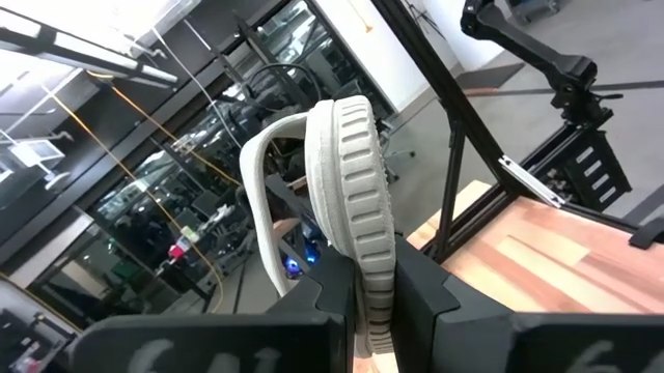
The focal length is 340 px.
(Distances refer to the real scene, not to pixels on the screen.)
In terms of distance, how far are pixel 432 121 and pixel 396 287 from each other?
454.8 cm

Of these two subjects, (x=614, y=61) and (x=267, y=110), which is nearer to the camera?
(x=267, y=110)

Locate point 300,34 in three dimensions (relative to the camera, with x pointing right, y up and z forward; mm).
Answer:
(-504, 2234, 4814)

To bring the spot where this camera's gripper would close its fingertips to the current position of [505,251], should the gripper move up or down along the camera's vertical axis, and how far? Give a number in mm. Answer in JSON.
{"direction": "down", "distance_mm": 105}

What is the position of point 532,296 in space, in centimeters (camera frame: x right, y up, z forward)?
(33.1, -18.0, 55.9)

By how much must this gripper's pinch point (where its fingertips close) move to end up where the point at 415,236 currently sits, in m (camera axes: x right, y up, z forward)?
(0.211, -0.110, 0.818)

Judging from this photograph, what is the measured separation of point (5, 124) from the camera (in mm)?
3740

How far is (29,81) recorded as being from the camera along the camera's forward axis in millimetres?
3513

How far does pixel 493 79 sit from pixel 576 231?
4.181m

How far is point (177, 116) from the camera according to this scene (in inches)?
181.48

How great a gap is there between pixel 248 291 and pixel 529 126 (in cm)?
338.7

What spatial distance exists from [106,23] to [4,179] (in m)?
2.293

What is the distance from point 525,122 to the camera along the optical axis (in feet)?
9.409

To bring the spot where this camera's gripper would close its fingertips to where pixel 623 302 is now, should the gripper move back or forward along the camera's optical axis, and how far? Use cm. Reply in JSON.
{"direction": "forward", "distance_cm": 35.1}

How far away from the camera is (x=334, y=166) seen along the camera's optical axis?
0.087 meters

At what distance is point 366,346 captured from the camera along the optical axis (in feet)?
0.321

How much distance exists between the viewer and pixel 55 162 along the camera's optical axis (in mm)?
4353

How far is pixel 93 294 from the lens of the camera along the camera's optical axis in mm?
4642

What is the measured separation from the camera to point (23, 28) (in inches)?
63.91

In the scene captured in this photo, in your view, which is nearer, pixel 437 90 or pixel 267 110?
pixel 267 110

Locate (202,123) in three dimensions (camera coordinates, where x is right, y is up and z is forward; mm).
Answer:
(-1852, 925, 4681)

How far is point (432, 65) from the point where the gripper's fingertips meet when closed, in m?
0.656

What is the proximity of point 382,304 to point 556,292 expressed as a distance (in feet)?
1.899

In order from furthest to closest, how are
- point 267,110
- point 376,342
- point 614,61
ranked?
point 614,61 > point 267,110 > point 376,342

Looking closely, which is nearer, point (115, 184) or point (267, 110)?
point (267, 110)

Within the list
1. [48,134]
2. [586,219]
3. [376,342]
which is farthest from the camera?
[48,134]

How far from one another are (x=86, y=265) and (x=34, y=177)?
1317mm
